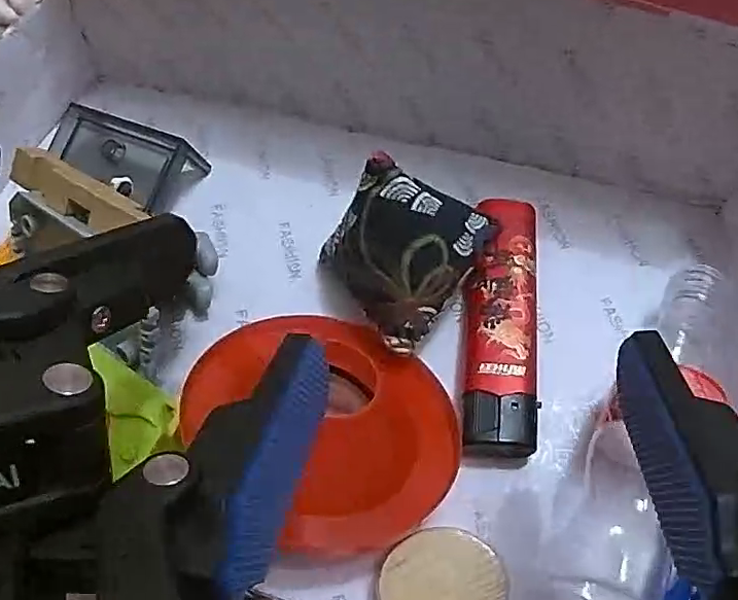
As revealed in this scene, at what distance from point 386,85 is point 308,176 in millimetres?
42

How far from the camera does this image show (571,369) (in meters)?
0.18

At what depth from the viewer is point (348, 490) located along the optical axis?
14.2 centimetres

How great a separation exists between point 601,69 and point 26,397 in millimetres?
171

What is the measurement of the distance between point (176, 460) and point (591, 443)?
0.387ft

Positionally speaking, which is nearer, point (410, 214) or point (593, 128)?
point (410, 214)

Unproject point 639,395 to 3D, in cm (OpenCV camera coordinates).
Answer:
(4.7, 1.8, 10.5)

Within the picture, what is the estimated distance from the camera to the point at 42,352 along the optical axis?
0.293ft

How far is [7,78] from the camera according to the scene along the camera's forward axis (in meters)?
0.21

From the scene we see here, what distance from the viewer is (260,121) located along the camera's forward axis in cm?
23.7

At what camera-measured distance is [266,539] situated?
8.9 cm

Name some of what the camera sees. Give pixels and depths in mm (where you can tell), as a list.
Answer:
- black pouch (409, 248): 161 mm
- red lighter (501, 325): 172 mm
- wooden disc (445, 588): 138 mm
- red label (703, 385)
- orange disc (362, 438): 146 mm

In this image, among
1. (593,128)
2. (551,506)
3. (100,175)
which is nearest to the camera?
(551,506)

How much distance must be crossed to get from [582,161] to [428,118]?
0.185ft

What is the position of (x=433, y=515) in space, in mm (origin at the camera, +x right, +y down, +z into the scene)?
(15, 56, 158)

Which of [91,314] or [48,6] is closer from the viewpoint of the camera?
[91,314]

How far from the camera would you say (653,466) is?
0.316 feet

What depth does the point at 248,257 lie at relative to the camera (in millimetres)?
204
